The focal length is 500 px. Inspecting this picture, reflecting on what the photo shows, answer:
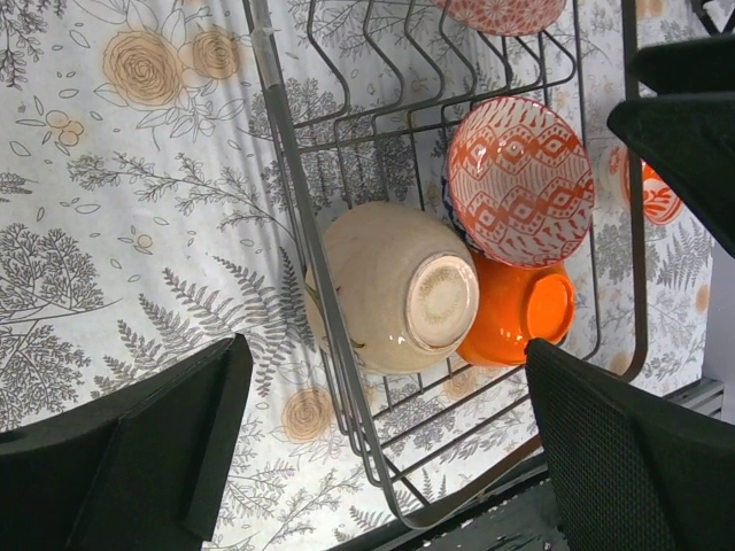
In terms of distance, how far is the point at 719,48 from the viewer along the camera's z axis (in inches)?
8.31

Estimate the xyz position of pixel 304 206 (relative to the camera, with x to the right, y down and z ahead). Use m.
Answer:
(-0.027, -0.030, 0.218)

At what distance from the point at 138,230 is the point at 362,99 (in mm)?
171

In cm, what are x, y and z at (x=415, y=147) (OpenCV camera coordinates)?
(3.7, -9.7, 37.5)

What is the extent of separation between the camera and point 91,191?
266 millimetres

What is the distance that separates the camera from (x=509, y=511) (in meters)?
0.490

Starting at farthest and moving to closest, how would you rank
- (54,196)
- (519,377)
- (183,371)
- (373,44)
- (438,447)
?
1. (519,377)
2. (438,447)
3. (373,44)
4. (54,196)
5. (183,371)

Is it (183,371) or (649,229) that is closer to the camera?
(183,371)

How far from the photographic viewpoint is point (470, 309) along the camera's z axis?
0.302 meters

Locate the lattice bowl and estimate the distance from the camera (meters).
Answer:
[516, 179], 0.312 meters

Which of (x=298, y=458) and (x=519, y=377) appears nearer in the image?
(x=298, y=458)

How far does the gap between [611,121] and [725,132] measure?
4.0 centimetres

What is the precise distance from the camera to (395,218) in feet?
0.953

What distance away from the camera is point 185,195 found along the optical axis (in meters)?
0.291

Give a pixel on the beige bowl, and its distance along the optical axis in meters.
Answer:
(396, 286), 0.273 meters

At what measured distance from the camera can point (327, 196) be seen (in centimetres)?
34.0

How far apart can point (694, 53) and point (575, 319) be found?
341 millimetres

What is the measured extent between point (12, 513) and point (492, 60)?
430 mm

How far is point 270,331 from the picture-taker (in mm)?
329
